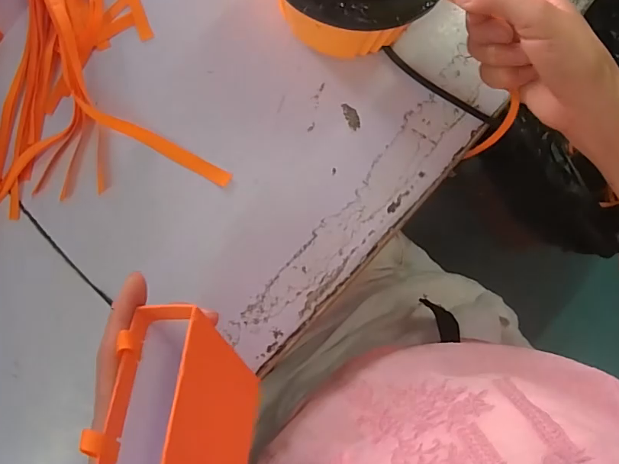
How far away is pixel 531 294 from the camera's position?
109.9 centimetres

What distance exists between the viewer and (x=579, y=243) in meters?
0.67

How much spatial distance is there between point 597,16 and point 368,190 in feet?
2.47

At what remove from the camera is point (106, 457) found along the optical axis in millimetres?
177

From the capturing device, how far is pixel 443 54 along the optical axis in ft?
1.07

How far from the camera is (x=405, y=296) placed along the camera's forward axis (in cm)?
43.8

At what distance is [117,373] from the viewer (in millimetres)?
200

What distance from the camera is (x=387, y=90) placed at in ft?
1.05

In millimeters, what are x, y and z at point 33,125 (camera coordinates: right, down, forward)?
(-207, -81, 303)

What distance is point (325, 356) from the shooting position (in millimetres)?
426

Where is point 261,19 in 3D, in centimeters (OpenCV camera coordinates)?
(-3.6, -15.6, 32.0)

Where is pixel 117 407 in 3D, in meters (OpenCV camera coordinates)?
(-0.089, 0.081, 0.194)

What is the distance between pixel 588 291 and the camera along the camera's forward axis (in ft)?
3.53

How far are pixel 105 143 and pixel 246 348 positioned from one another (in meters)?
0.17
